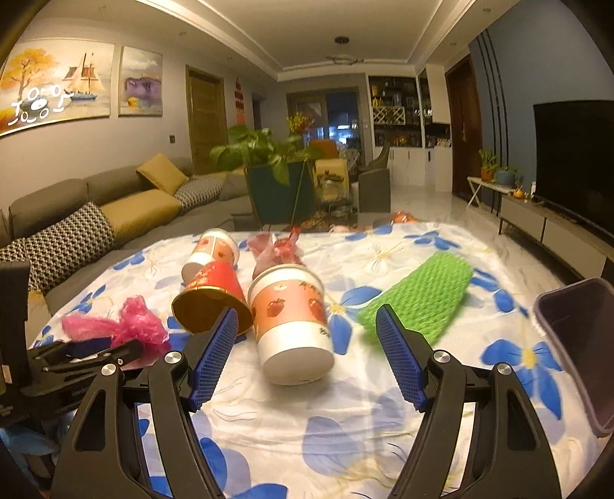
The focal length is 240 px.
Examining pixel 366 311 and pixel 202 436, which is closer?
pixel 202 436

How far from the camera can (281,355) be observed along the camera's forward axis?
140mm

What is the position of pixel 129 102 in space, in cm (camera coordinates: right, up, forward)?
(-158.4, 135.4, 137.4)

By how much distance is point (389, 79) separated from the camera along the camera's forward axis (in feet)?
11.801

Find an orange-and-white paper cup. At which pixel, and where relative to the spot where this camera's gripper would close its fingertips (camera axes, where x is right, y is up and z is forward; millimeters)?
(291, 326), offset (-10, -12, 23)

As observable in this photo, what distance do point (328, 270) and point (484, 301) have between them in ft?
0.669

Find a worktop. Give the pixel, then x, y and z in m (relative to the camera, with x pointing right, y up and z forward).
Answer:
(384, 384), at (0.056, -0.093, 0.143)

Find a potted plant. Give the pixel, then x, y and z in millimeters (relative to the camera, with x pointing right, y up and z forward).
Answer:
(264,153), at (-90, 221, 496)

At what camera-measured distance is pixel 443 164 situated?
352.2 centimetres

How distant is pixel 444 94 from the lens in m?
2.949

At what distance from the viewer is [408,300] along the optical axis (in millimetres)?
184

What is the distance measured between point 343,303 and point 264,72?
463.9 centimetres

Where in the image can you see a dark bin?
[575,353]

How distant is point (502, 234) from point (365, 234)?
7.046 feet

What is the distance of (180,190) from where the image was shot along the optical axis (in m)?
1.743

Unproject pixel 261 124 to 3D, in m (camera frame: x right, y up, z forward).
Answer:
(-0.941, 2.792, 4.580)

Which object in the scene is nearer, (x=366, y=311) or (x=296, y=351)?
(x=296, y=351)

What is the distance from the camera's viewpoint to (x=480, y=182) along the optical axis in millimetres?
2089

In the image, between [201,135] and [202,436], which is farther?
[201,135]

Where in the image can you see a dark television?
(571, 164)

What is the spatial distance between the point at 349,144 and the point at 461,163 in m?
2.246

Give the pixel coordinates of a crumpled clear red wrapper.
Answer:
(276, 249)

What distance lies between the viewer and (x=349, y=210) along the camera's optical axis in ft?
2.939
